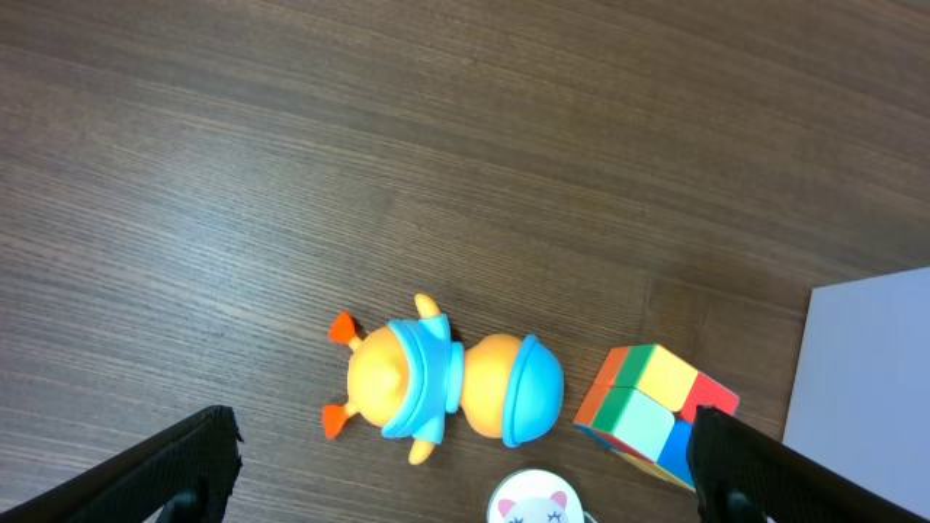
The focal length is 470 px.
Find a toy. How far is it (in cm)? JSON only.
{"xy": [417, 376], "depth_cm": 21.1}
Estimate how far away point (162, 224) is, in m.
0.26
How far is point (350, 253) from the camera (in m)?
0.27
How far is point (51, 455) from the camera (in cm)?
22.5
